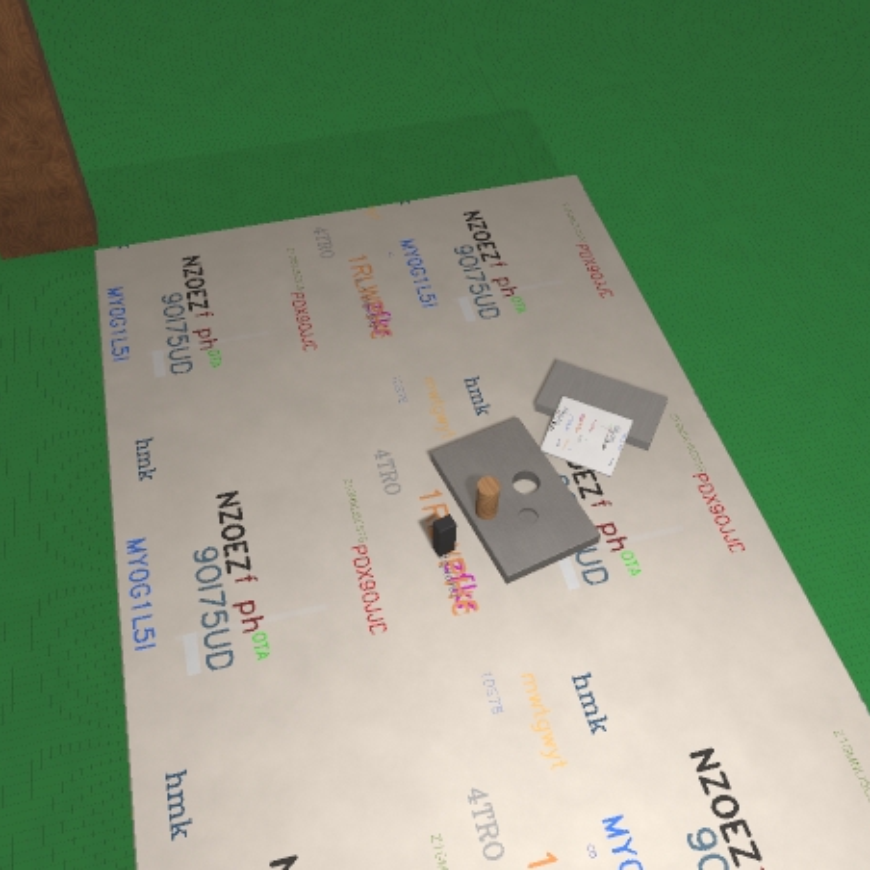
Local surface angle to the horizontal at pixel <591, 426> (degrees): 16
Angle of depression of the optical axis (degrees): 53
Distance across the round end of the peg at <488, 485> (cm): 2.3
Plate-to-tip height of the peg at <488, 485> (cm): 4.6
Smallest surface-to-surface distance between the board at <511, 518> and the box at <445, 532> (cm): 2.8
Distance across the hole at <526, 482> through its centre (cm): 3.0
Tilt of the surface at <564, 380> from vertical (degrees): 90
